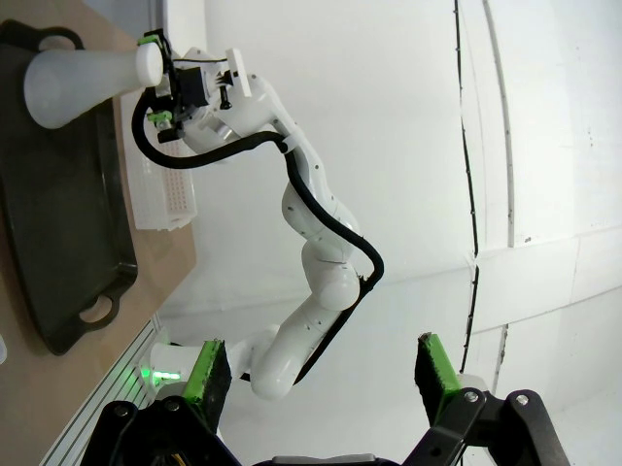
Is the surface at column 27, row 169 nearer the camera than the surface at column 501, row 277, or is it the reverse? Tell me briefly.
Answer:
The surface at column 27, row 169, it seems.
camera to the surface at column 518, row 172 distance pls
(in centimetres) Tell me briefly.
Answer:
It's 147 centimeters away.
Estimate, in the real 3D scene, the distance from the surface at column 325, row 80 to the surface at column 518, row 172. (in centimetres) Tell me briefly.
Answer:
My estimate is 100 centimeters.
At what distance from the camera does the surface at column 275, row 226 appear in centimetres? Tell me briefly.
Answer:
I'd estimate 150 centimeters.
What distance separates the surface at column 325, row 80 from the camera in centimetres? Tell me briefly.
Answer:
That's 133 centimeters.
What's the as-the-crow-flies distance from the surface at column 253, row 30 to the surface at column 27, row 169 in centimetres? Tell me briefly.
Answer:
roughly 122 centimeters
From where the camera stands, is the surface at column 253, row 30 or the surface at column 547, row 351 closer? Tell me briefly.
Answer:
It looks like the surface at column 253, row 30 is nearer.
